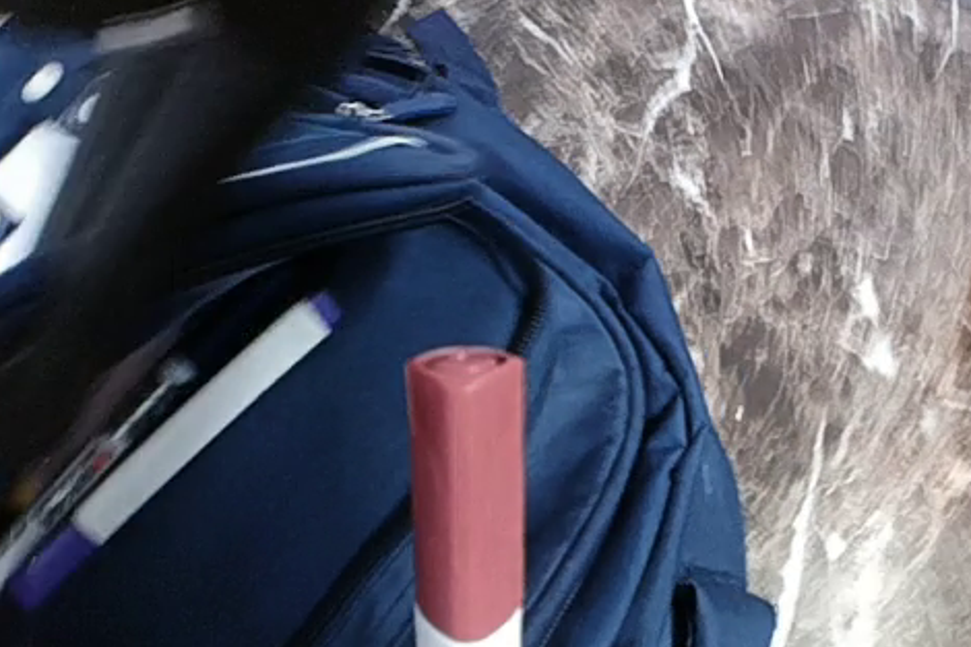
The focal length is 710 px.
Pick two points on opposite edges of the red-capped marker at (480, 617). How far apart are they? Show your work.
Actual size ≈ 1.2 cm
Edge pixels: (416, 617), (521, 617)
Apparent size = 521 - 416 = 105 px
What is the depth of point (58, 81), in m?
0.230
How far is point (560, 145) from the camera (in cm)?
30.7
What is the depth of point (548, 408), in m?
0.173
